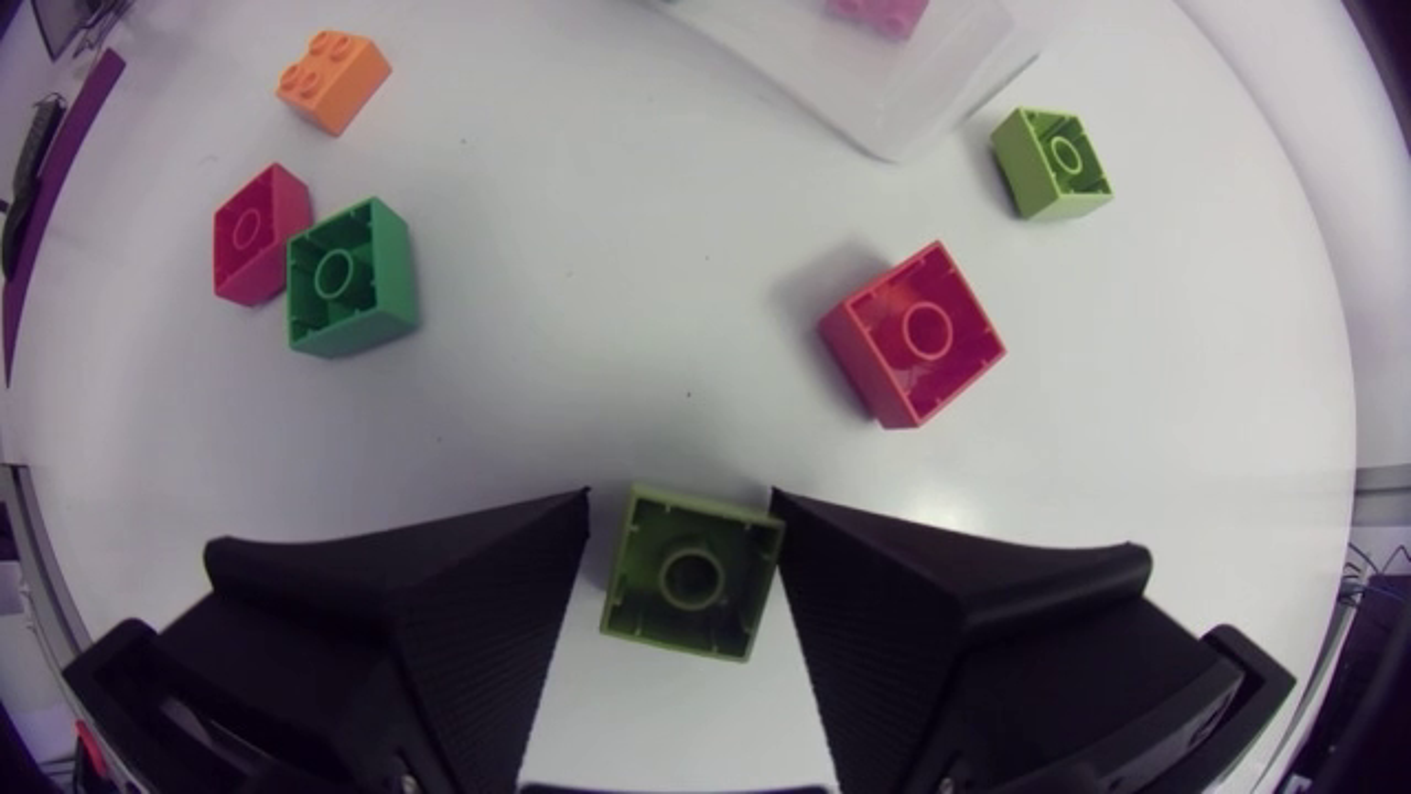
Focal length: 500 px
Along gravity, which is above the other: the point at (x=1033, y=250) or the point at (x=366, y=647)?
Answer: the point at (x=366, y=647)
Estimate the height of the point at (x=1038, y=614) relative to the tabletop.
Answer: ~75 mm
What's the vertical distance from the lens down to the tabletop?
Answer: ~120 mm
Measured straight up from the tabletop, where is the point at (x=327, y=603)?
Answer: ~73 mm
